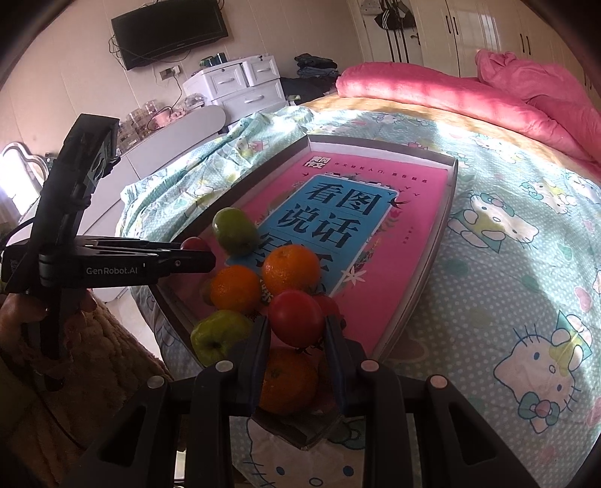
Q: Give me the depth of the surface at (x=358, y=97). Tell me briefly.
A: The surface at (x=358, y=97) sits about 65.4 cm away.
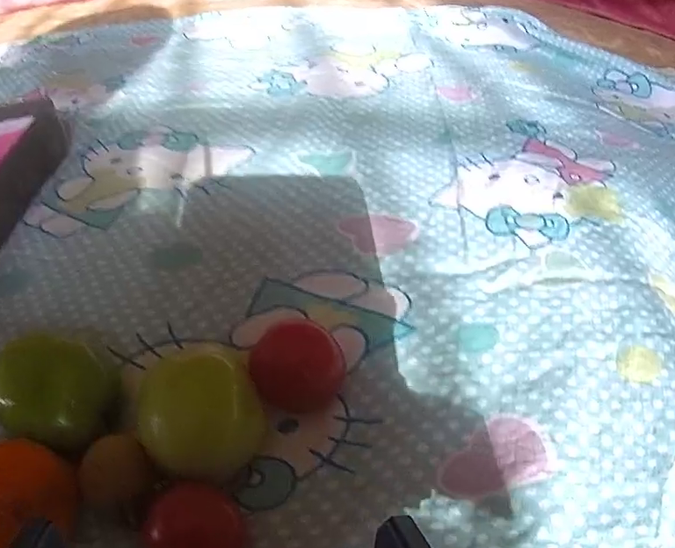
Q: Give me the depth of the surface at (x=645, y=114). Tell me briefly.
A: The surface at (x=645, y=114) sits about 36.8 cm away.
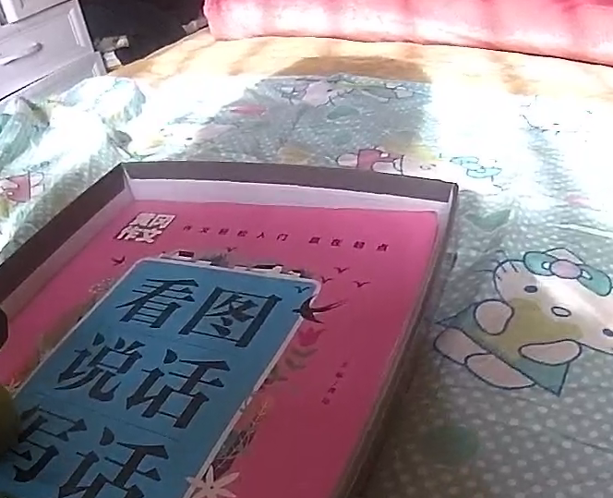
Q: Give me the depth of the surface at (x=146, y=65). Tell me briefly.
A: The surface at (x=146, y=65) sits about 81.8 cm away.
